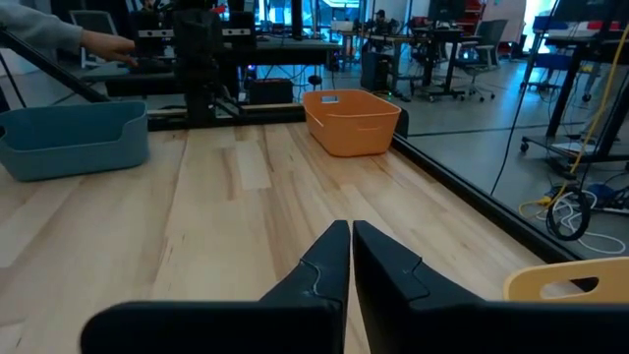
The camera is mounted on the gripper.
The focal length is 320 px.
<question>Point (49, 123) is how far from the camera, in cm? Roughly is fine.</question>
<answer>about 53 centimetres</answer>
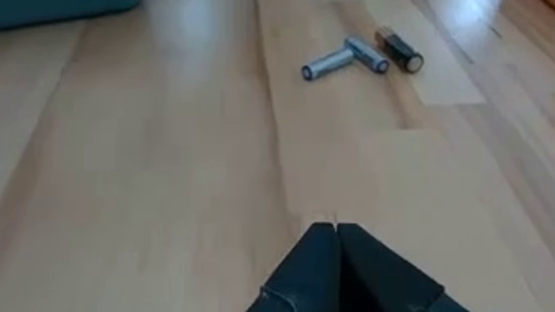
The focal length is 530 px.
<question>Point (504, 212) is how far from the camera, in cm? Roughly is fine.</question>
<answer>about 25 centimetres</answer>
